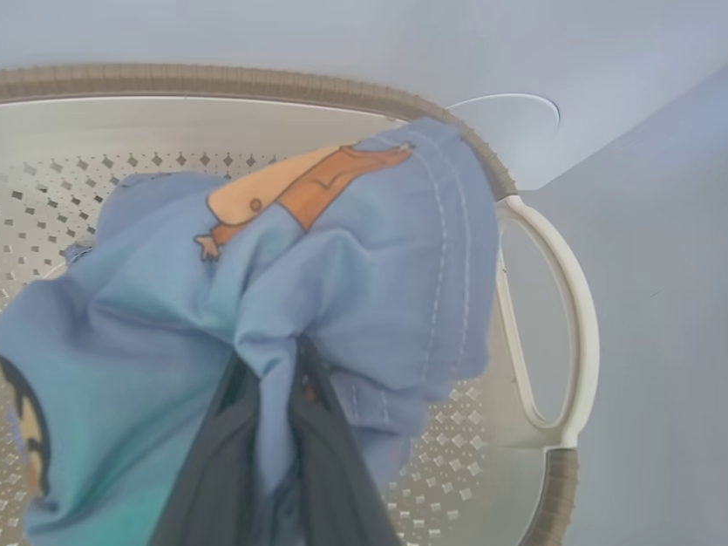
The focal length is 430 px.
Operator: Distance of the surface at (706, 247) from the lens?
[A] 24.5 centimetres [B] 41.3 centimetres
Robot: B
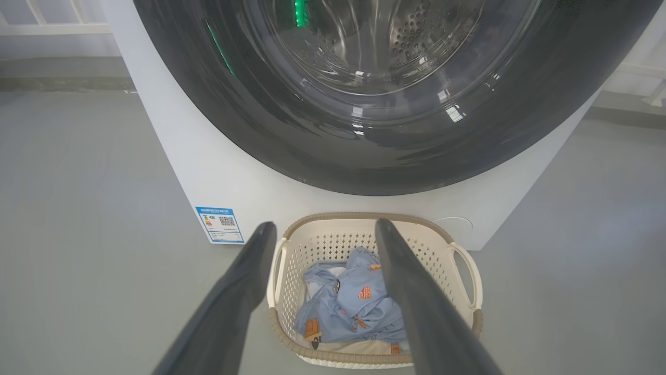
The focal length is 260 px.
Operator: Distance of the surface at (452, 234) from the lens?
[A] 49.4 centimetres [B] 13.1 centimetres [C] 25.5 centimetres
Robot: A
